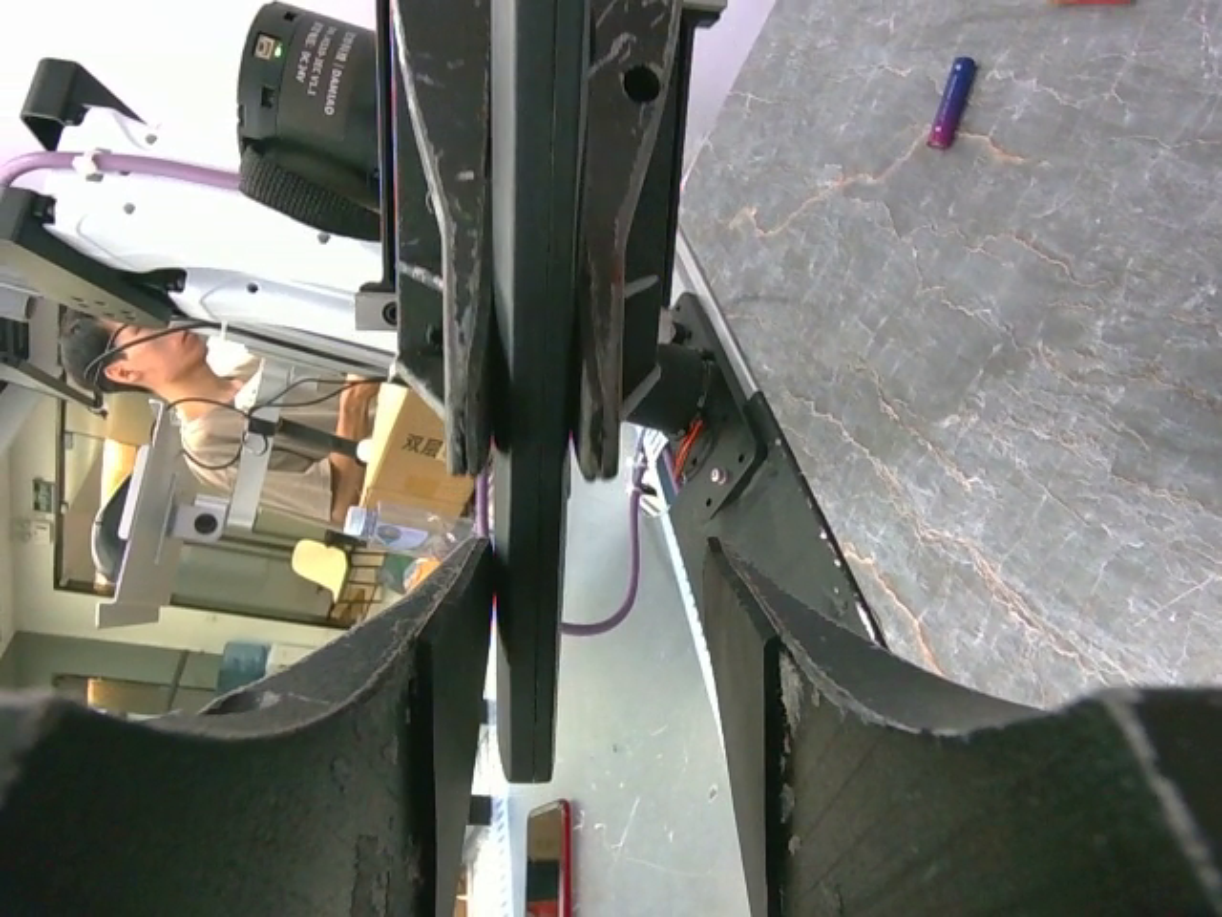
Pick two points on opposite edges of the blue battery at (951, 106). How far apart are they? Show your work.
Real span ≈ 4.5 cm
Edge pixels: (938, 147), (968, 57)
Apparent span = √((968 - 938)² + (147 - 57)²) = 95 px
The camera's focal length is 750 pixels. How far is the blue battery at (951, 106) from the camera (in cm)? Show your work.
Distance from the camera = focal length · real span / apparent span = 750 · 4.5 / 95 = 35.5 cm
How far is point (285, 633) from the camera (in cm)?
556.1
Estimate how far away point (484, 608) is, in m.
0.13
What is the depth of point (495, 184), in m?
0.11
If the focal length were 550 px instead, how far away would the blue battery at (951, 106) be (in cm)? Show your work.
Distance from the camera = focal length · real span / apparent span = 550 · 4.5 / 95 = 26.1 cm
